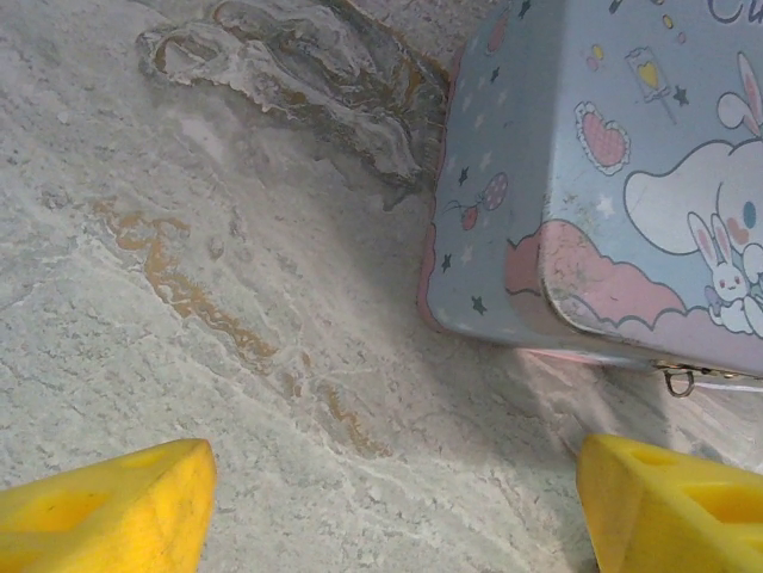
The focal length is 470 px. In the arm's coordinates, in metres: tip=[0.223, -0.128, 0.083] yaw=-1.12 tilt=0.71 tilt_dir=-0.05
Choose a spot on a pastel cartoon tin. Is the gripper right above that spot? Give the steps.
Pastel cartoon tin: pixel (620, 179)
Spot straight below the gripper: (314, 423)
Gap right in the image ≈ 0.060 m
Gap up in the image ≈ 0.066 m
Image right, in the arm's axes = (cos(yaw), sin(yaw)) = (cos(-1.12), sin(-1.12)) = (0.436, -0.900)
Image up, in the arm's axes = (-sin(yaw), cos(yaw)) = (0.900, 0.436)
Move = gap right · image right + gap up · image up = 0.060 · (0.436, -0.900) + 0.066 · (0.900, 0.436) = (0.086, -0.025) m
Goal = tip + move = (0.223, -0.128) + (0.086, -0.025) = (0.309, -0.153) m
Distance to move = √(0.086² + (-0.025)²) = 0.090 m
Lined up (within 0.02 m)? 0.090 ≥ 0.02, so no
